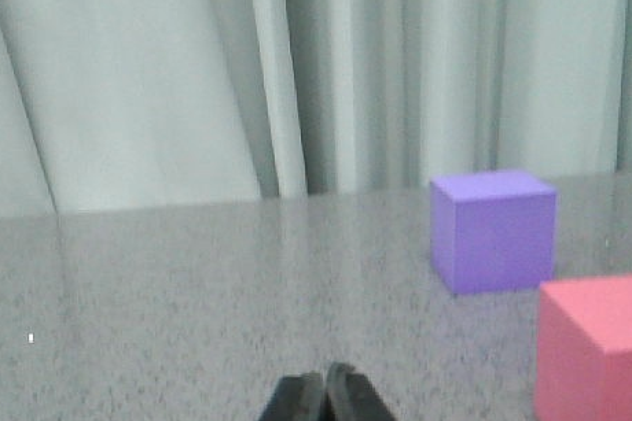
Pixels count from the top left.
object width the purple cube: 3 in
